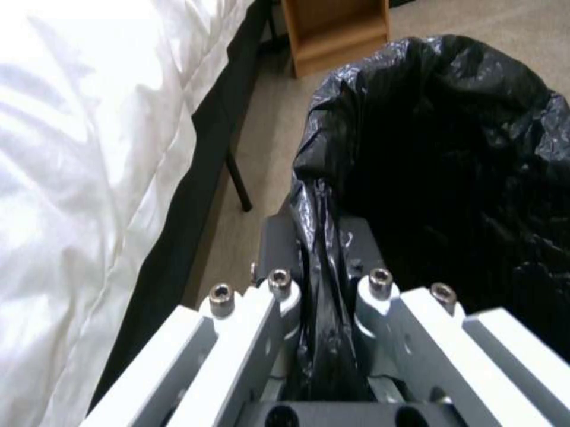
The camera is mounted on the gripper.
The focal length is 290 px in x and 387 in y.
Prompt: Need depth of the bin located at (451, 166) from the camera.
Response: Somewhere near 17.1 cm.

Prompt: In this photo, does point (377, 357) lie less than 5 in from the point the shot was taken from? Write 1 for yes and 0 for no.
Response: 1

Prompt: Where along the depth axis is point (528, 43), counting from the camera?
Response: Roughly 95.2 cm.

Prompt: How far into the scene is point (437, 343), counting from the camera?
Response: 6.8 cm or so.

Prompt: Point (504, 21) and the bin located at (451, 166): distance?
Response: Somewhere around 127.4 cm.

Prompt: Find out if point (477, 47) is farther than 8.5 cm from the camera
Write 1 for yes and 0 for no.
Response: 1

